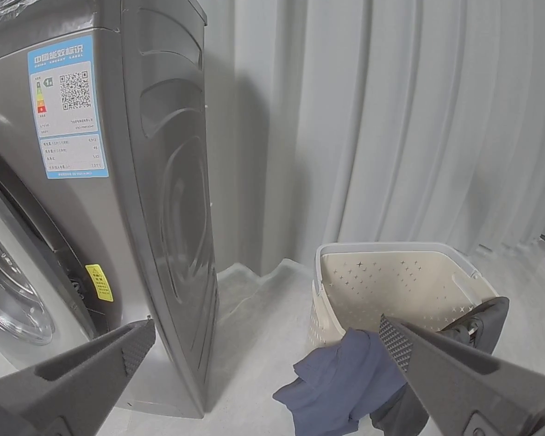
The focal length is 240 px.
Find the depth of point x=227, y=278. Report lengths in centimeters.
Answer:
Somewhere near 91.4 centimeters.
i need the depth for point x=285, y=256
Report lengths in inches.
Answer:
Maybe 38.9 inches.
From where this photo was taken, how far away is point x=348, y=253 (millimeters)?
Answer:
558 millimeters from the camera.
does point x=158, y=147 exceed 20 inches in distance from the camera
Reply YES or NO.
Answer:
NO.
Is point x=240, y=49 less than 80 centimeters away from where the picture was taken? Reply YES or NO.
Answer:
YES.
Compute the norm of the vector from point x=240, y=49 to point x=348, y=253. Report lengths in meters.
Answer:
That's roughly 0.628 meters.
